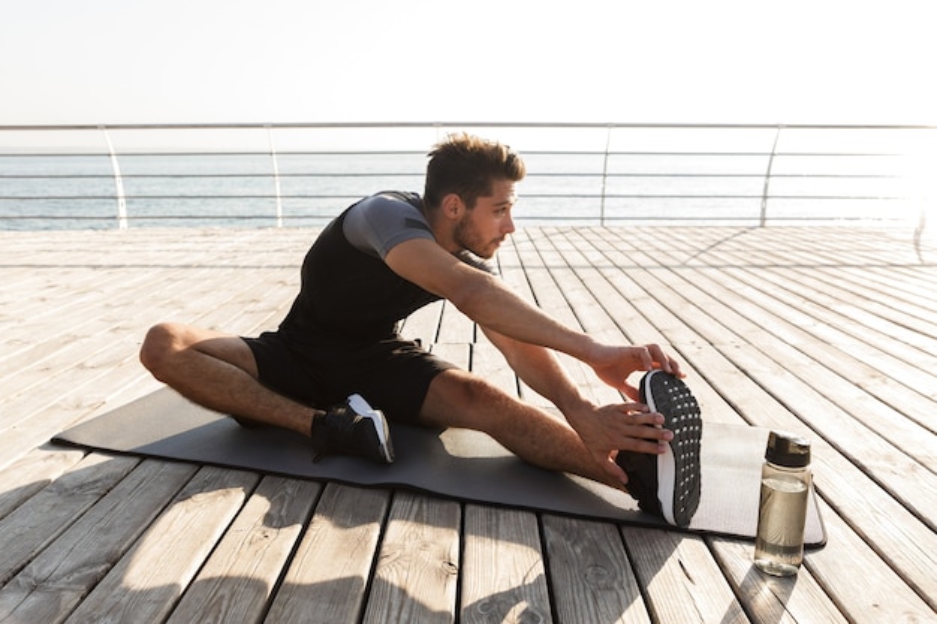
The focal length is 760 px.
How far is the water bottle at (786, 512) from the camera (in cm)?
137.7
